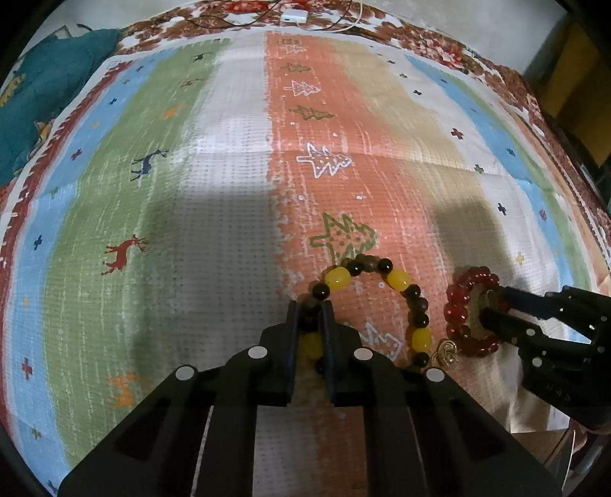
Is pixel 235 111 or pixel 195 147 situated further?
pixel 235 111

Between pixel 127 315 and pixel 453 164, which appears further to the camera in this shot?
pixel 453 164

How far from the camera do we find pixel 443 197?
0.582 ft

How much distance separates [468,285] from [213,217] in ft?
0.588

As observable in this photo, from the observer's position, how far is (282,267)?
0.426 feet

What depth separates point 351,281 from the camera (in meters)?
0.132

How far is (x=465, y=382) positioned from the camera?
0.113 metres

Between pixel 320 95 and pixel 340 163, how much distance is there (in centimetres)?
11.7

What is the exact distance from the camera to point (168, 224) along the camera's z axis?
129 millimetres

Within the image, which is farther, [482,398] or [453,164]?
[453,164]

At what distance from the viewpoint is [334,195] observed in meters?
0.157

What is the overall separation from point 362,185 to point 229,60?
0.289m

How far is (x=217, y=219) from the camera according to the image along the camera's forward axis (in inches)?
5.36

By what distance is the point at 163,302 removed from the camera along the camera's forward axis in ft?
0.357

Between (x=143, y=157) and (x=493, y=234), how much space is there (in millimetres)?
322

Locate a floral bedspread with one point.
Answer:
(439, 42)

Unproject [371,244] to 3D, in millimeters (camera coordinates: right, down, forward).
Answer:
(39, -5, 145)

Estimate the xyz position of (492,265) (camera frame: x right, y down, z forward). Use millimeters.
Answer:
(156, 11, 156)
